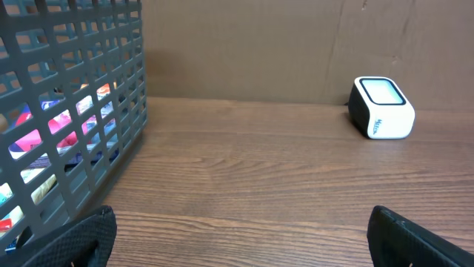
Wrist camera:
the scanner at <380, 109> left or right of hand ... Right.
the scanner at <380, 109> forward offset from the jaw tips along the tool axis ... 35 centimetres.
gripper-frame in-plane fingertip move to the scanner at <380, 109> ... Right by 26 centimetres / down by 8 centimetres.
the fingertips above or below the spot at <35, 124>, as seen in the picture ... Below.
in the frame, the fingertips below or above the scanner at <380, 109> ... Below.
